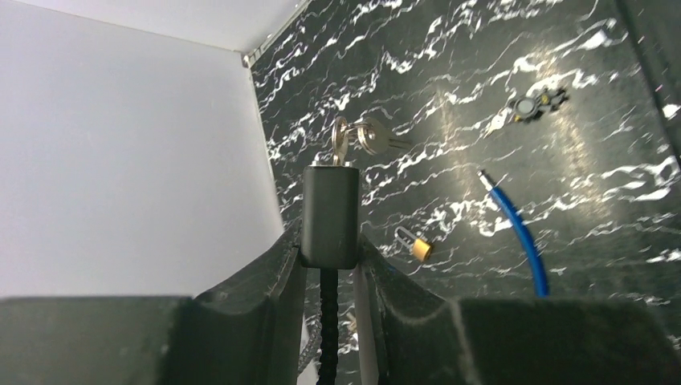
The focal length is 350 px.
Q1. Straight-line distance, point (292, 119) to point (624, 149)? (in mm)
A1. about 607 mm

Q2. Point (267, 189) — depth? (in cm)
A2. about 88.6 cm

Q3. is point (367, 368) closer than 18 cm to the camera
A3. yes

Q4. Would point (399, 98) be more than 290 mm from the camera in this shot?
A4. yes

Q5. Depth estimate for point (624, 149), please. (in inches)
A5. about 14.6 in

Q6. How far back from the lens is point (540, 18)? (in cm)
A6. about 41.9 cm

